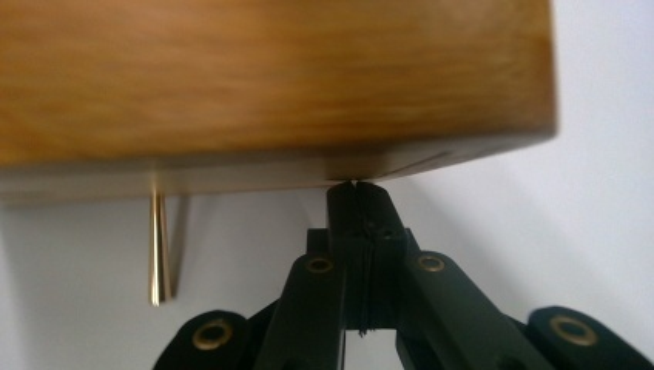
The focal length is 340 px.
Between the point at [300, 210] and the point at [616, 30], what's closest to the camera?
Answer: the point at [300, 210]
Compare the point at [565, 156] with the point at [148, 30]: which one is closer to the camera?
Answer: the point at [148, 30]
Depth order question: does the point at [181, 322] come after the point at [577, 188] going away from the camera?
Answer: nope
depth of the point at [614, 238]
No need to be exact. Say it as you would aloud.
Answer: one hundred thirty-six millimetres
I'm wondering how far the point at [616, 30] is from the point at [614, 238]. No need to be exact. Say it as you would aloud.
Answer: one hundred twenty-eight millimetres
